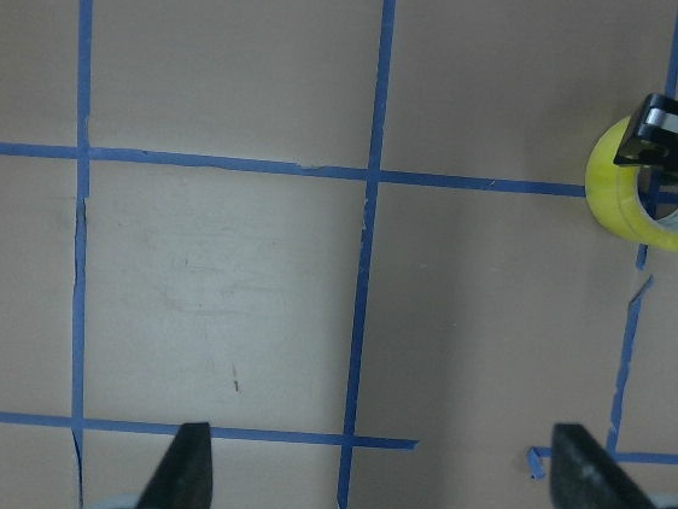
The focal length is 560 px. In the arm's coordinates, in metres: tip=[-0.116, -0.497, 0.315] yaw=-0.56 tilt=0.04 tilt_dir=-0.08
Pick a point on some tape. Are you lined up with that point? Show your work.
Tape: at (620, 191)
Going straight down, the gripper lands at: (339, 267)
Error right in the picture: about 0.214 m
Error up in the picture: about 0.062 m
Picture right, in the arm's axes = (cos(yaw), sin(yaw)) = (cos(-0.56), sin(-0.56)) = (0.847, -0.531)
Picture up, in the arm's axes = (-sin(yaw), cos(yaw)) = (0.531, 0.847)
Move = error right * picture right + error up * picture up = 0.214 * (0.847, -0.531) + 0.062 * (0.531, 0.847) = (0.214, -0.061) m
Target = tip + move = (-0.116, -0.497) + (0.214, -0.061) = (0.098, -0.558) m
Distance to move = sqrt(0.214^2 + (-0.061)^2) = 0.223 m
Lined up (within 0.02 m)? 0.223 >= 0.02, so no
